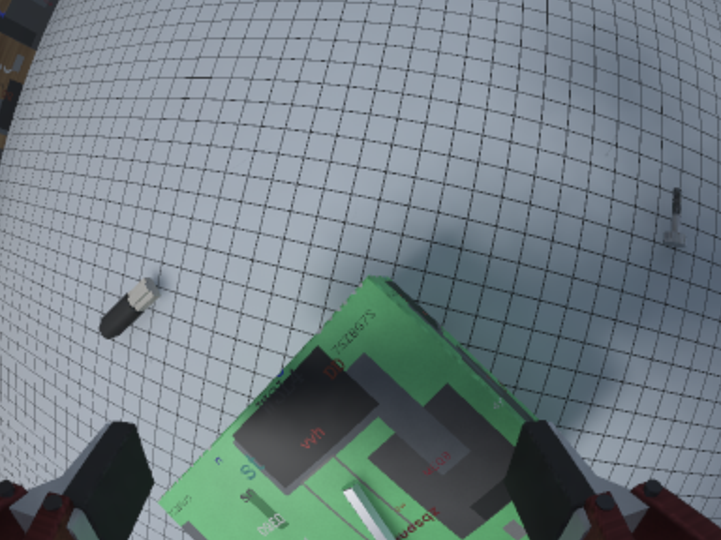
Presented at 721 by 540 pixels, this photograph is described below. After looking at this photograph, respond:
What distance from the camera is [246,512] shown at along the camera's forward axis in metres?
0.121

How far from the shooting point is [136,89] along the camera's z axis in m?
0.204

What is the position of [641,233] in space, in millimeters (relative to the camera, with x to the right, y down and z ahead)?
(131, -17, 157)

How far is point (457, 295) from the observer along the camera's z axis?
6.75 inches

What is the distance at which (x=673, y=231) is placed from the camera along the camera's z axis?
14.8 cm

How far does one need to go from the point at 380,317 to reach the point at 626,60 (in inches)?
7.25

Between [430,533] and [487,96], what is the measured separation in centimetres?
17.9

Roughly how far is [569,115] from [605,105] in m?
0.022

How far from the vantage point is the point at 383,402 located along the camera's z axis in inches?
4.52

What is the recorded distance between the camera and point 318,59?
0.185 m

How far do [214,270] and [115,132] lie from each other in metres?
0.116

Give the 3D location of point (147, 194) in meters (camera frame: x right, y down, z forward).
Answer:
(-0.117, -0.043, 0.199)

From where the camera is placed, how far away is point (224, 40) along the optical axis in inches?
7.66

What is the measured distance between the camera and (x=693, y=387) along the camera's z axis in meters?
0.149
